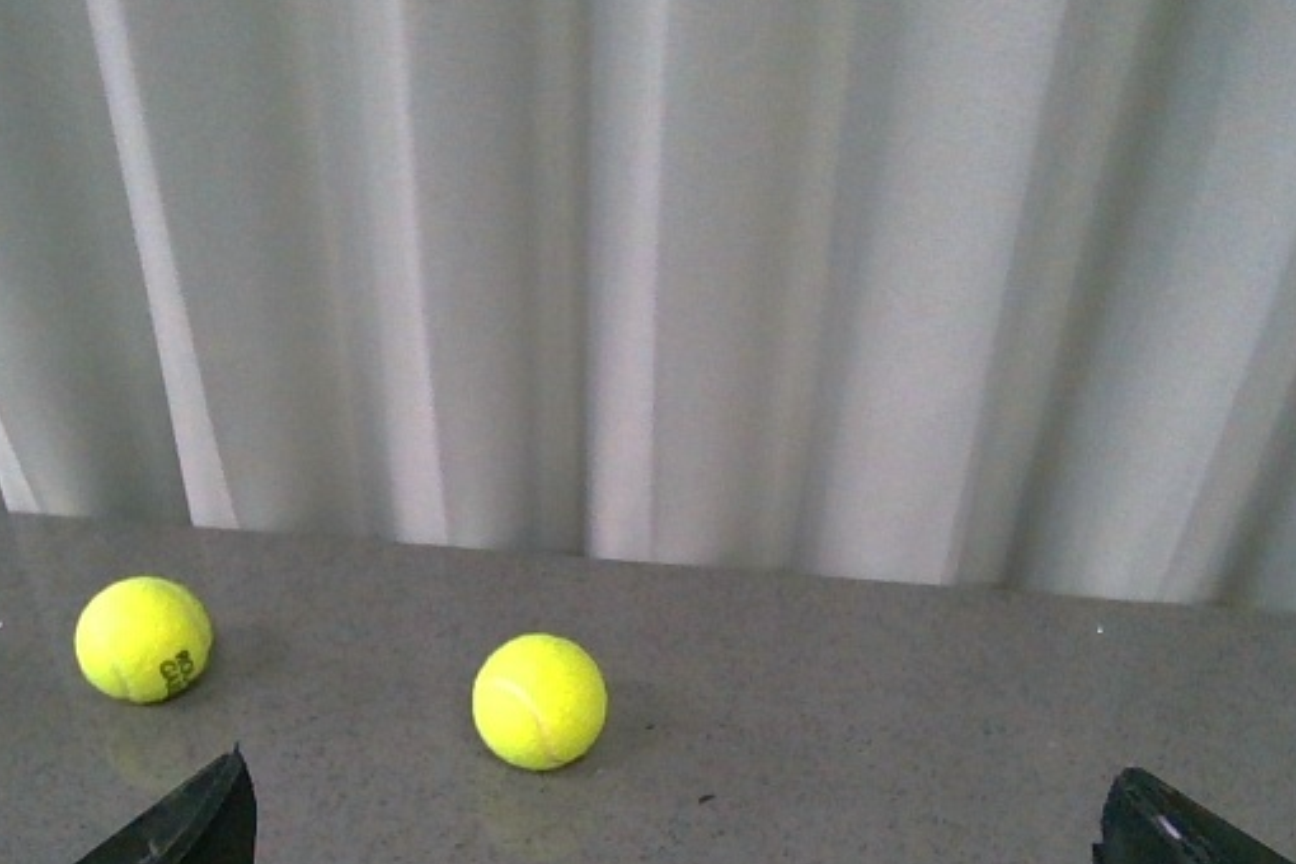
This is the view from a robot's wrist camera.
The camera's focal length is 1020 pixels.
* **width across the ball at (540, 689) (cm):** 6.7
